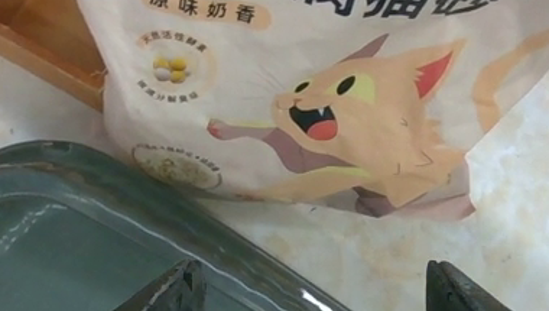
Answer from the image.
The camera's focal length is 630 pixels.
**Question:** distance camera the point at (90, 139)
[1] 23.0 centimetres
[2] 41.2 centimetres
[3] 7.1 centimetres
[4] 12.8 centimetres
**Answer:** 2

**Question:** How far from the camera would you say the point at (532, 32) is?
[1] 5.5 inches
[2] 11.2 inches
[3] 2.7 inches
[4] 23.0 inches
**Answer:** 2

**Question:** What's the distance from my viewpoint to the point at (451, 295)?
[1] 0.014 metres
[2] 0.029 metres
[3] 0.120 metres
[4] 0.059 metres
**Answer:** 3

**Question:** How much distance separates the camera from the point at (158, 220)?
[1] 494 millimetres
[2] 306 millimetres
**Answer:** 2

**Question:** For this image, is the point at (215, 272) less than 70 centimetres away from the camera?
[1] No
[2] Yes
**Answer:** 2

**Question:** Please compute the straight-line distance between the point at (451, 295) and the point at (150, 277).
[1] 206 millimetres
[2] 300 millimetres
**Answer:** 2

